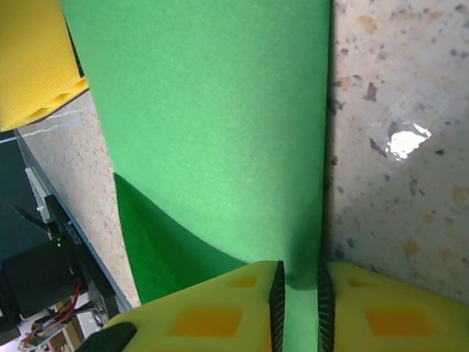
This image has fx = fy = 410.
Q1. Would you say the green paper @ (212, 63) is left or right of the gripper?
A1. left

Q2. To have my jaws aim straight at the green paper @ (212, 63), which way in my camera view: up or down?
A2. up

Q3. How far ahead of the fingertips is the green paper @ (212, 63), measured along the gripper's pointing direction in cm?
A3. about 1.8 cm

